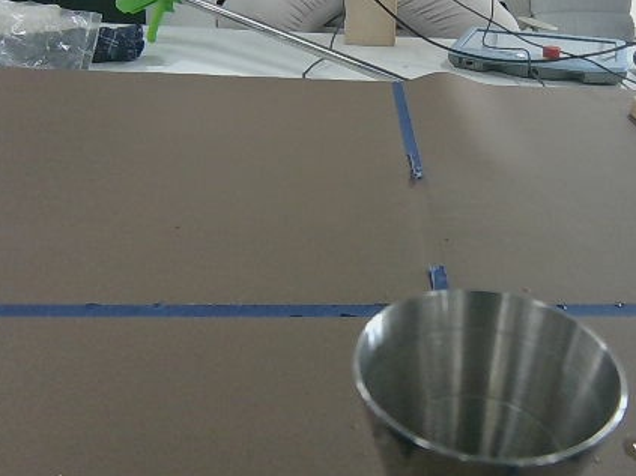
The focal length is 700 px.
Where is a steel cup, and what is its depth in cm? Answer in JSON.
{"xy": [490, 392], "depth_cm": 14.7}
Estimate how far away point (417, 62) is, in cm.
120.6
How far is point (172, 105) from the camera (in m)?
0.597
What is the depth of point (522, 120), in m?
0.615
